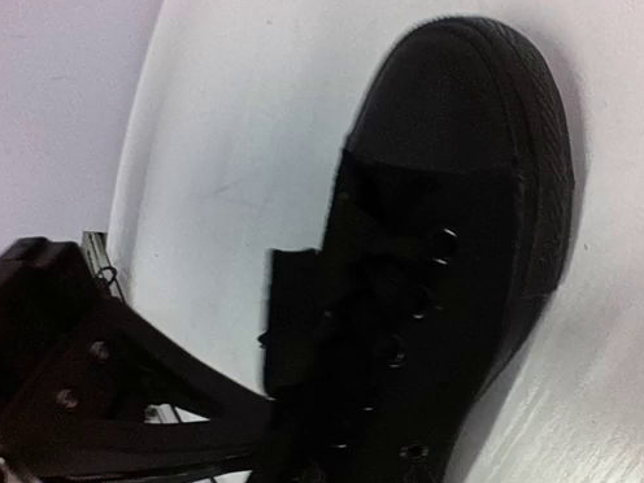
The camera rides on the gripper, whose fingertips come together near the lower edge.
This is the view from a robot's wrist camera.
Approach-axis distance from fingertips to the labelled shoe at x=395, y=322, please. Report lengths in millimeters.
41 millimeters.
